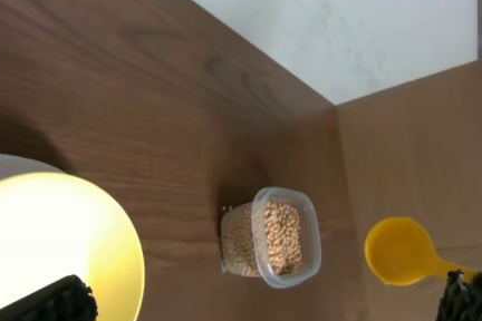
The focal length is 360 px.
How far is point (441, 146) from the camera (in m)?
0.826
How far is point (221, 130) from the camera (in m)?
0.505
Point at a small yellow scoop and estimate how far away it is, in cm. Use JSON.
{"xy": [399, 251], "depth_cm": 35.6}
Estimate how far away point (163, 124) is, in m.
0.407
